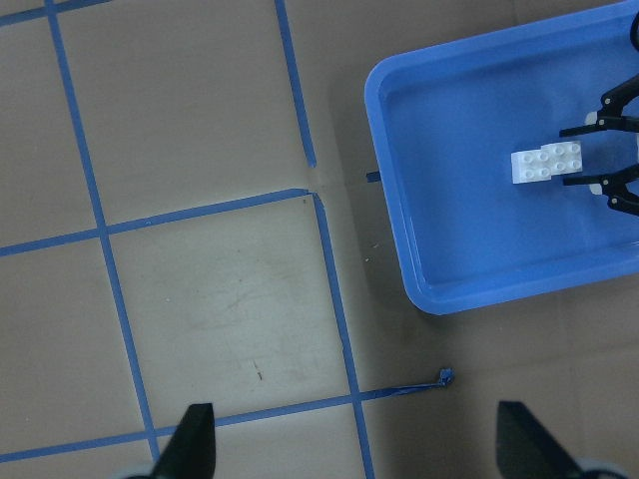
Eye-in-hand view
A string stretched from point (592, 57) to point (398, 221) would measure 26 centimetres.
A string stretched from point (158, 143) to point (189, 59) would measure 10 centimetres.
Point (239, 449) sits 53 centimetres from the camera.
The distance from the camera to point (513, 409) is 14 centimetres.
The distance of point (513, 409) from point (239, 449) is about 47 centimetres.
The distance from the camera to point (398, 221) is 47 centimetres.
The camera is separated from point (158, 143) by 50 centimetres.
